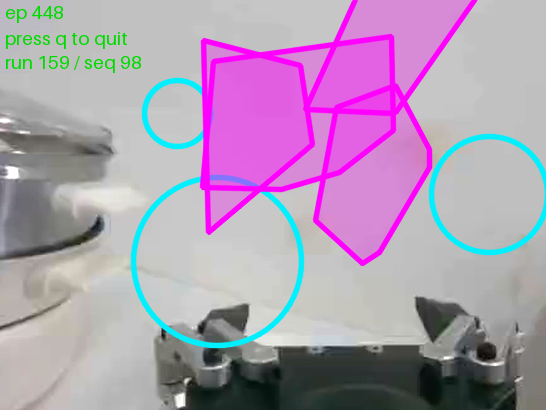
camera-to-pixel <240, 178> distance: 681 mm
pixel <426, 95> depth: 626 mm
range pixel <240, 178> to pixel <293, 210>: 100 mm
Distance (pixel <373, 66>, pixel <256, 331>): 438 mm
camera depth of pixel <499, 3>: 593 mm
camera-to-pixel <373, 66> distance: 630 mm
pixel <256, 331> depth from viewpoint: 599 mm
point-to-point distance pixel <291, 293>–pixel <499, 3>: 564 mm
